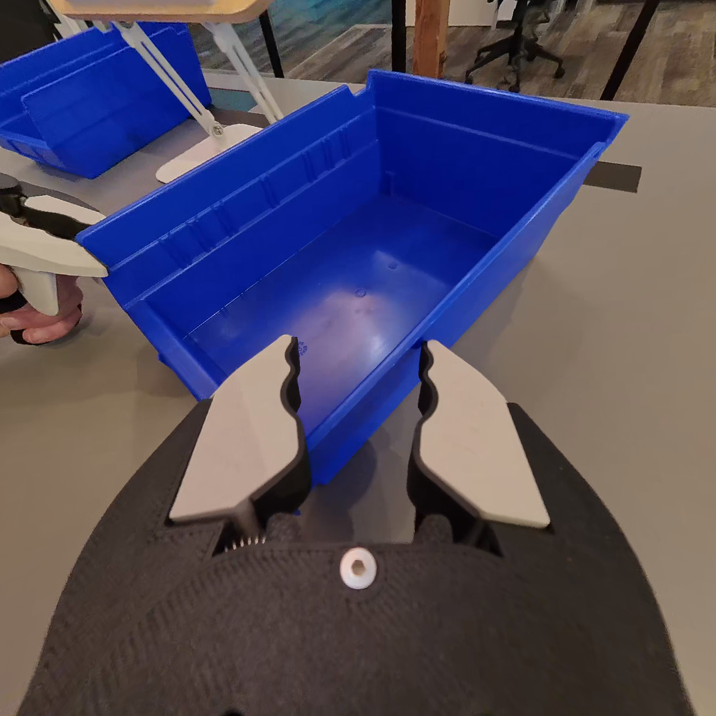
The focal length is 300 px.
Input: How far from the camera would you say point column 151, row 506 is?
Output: 63 mm
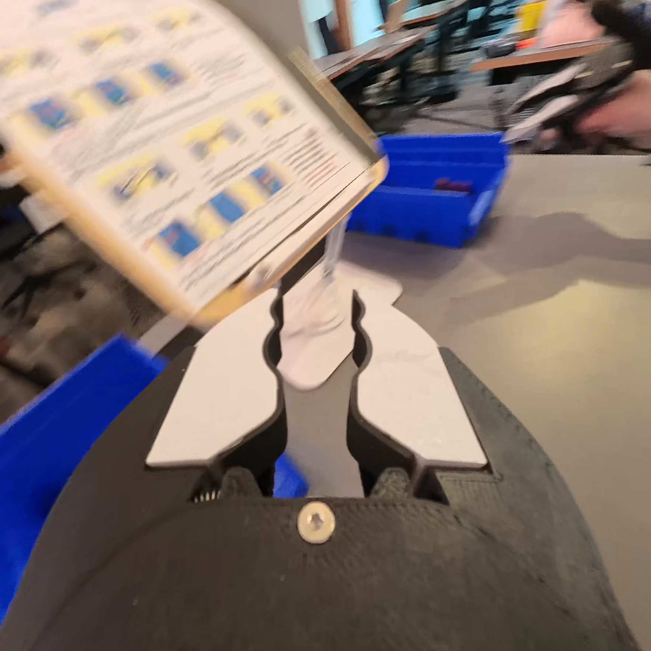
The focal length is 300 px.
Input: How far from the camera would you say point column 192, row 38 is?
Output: 311 mm
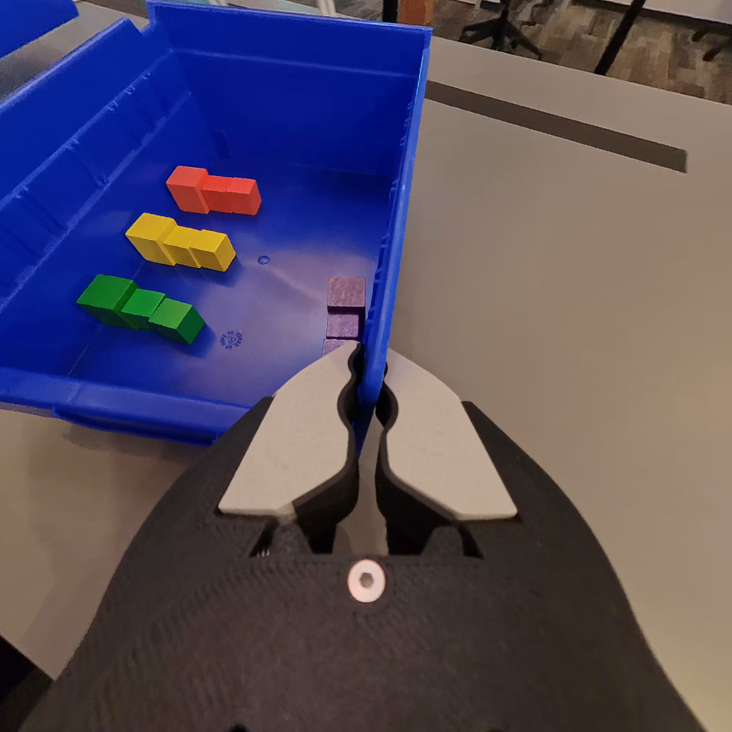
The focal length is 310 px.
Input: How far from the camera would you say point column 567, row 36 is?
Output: 2546 mm
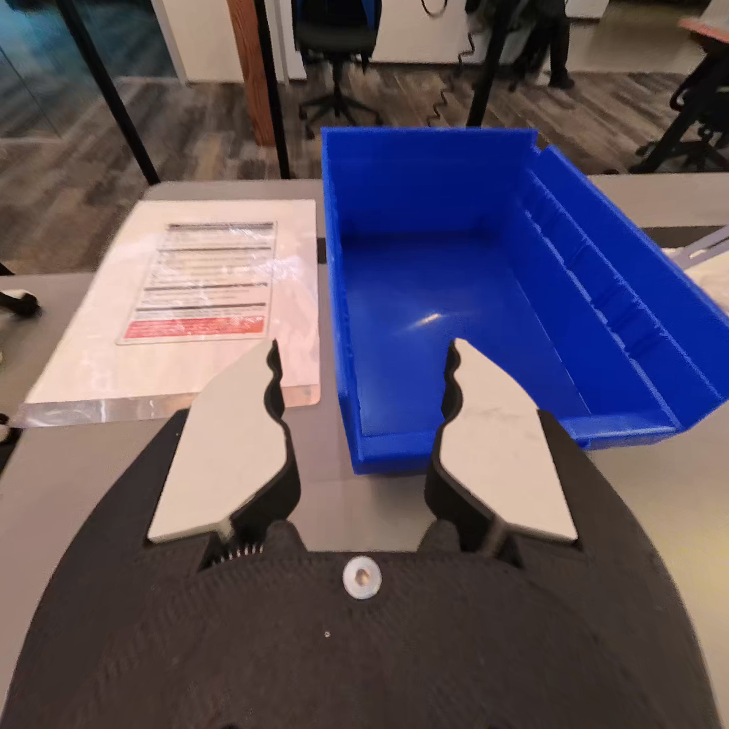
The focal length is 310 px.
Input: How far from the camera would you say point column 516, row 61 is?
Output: 3332 mm
